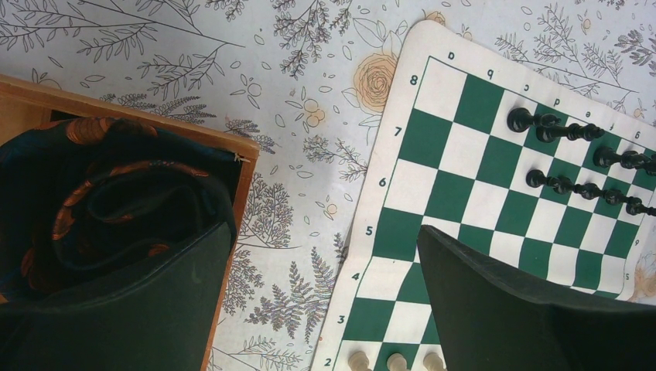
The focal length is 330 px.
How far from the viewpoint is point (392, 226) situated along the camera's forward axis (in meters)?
0.25

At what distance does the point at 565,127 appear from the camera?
0.26 m

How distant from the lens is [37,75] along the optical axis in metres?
0.17

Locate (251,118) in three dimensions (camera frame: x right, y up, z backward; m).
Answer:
(-0.048, 0.044, -0.207)

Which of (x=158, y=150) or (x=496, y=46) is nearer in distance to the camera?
(x=158, y=150)

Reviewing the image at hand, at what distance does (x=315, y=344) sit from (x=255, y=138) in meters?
0.16

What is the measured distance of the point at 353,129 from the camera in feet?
0.75

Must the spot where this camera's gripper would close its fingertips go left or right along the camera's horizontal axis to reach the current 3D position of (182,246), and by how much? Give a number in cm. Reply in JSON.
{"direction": "left", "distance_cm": 4.8}

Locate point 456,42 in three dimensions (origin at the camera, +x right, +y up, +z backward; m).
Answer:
(0.091, 0.105, -0.236)

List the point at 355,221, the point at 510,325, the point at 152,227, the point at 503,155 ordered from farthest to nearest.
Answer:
the point at 503,155 → the point at 355,221 → the point at 152,227 → the point at 510,325

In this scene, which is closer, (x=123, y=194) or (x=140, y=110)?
(x=123, y=194)

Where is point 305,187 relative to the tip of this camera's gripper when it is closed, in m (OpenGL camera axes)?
(-0.014, 0.020, -0.077)

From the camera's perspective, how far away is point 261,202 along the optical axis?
0.22 m

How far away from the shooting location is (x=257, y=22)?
197 mm

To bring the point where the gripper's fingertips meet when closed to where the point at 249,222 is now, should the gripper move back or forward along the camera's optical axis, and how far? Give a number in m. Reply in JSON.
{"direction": "forward", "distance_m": 0.070}

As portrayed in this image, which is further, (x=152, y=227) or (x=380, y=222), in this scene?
(x=380, y=222)

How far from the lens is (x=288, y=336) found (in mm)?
245

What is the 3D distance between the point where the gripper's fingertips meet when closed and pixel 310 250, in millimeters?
92

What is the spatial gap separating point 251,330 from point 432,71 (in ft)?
0.74

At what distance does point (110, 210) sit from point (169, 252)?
58 mm

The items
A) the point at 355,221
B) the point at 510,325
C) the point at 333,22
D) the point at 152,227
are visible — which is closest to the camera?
the point at 510,325

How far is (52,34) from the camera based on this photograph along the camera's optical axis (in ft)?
0.56

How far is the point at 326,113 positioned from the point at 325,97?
1.0cm

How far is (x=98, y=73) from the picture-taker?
0.18m

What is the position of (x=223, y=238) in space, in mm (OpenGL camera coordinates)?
(-45, -21, -141)
